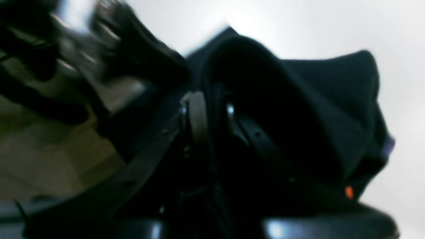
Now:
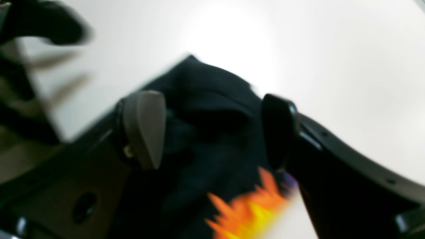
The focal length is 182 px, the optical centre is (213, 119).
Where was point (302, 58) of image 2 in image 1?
[343, 41]
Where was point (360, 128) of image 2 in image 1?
[402, 114]
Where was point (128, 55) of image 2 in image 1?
[168, 32]
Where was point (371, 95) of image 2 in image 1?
[414, 82]
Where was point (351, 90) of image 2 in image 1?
[393, 75]
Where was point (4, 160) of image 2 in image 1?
[28, 138]
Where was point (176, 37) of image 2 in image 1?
[214, 15]
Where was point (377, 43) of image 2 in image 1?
[422, 28]
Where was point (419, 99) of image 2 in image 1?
out of view
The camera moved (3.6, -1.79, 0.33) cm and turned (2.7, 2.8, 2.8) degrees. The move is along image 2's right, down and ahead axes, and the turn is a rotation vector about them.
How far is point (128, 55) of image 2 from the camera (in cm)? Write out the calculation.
Match in image 1: (168, 32)
Lens distortion: small
Without the rotation = (168, 32) rotated by (-2.7, -2.8, -2.8) degrees = (156, 44)
Disparity in x = 156 − 128 = 28 px
Pixels from centre = 156 − 213 = -57 px
Depth = (focal length × move right − pixels from centre × move ahead) ÷ disparity = (182 × 3.6 − (-57) × 0.33) ÷ 28 = (655.2 − (-18.81)) ÷ 28 = 674.01 ÷ 28 = 24.1 cm
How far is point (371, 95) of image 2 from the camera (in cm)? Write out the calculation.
Match in image 1: (414, 82)
Lens distortion: too large to triangulate
Estimated depth ≈ 25.0 cm
